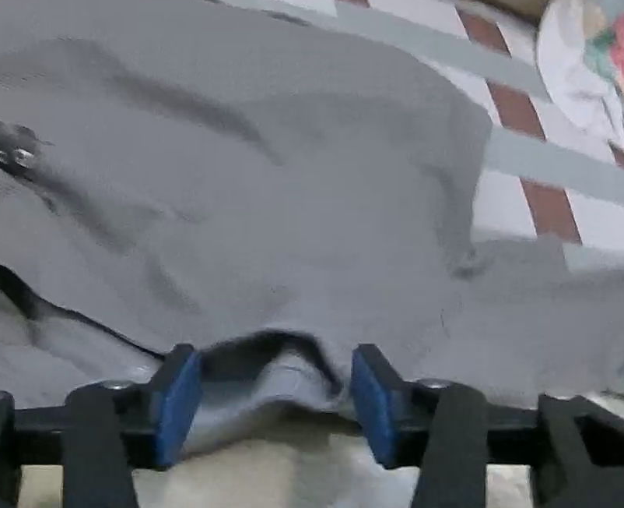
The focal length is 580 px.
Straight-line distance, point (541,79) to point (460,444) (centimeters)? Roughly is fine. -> approx 70cm
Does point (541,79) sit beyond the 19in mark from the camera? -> yes
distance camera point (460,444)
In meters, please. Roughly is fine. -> About 0.08m from the camera.
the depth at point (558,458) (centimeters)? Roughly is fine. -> Point (558,458) sits about 8cm away.
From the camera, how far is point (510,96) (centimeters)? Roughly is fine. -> About 63cm from the camera.
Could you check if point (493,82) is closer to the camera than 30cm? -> no
